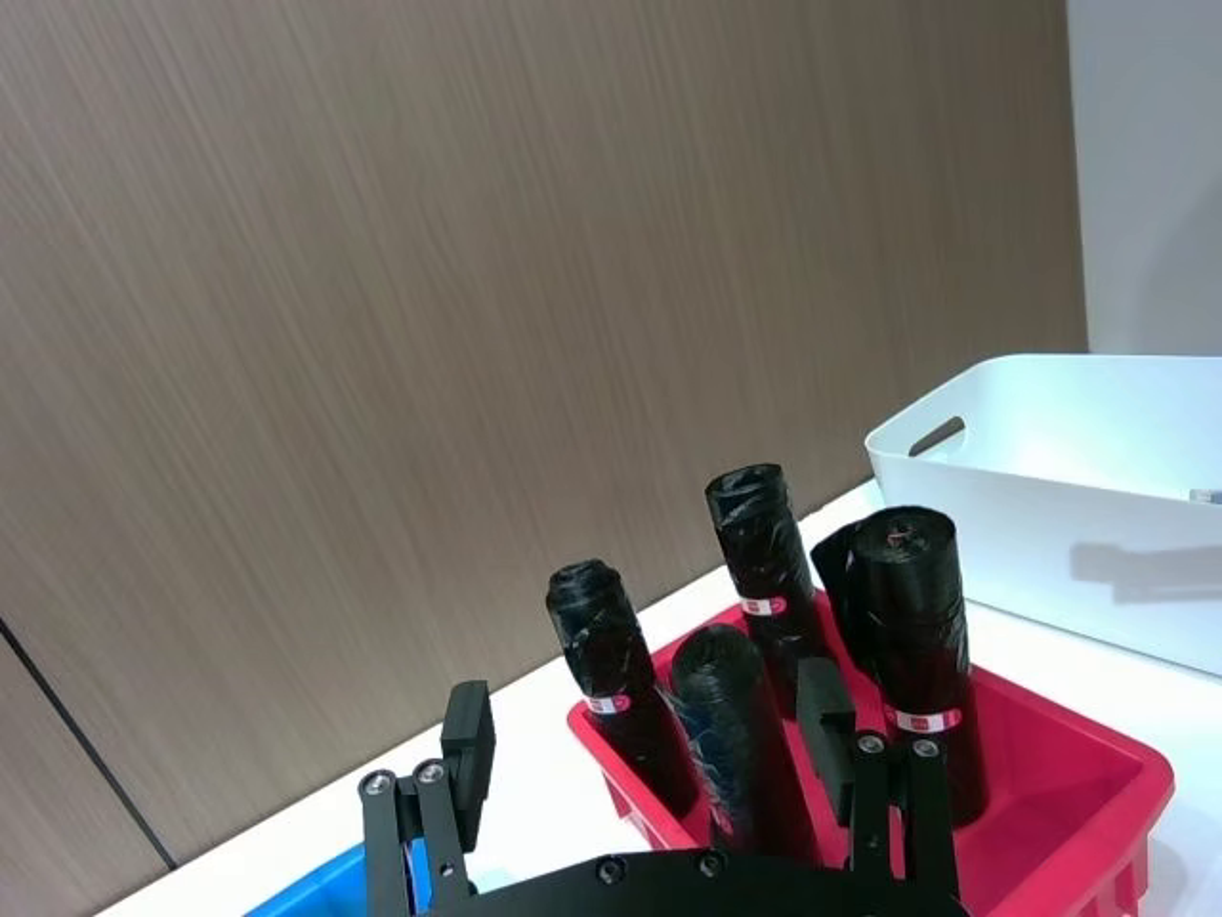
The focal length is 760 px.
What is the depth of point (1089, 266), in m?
0.828
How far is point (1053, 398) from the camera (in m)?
0.610
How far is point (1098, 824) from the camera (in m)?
0.286
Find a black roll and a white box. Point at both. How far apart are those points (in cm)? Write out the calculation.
Black roll: at (718, 679), depth: about 28.5 cm
White box: at (1075, 459), depth: about 61.4 cm
Gap across the image: about 34.9 cm
Depth gap = 61.4 - 28.5 = 32.9 cm
Straight-line distance = sqrt(gap across the image^2 + depth gap^2) = sqrt(34.9^2 + 32.9^2) = 48.0 cm
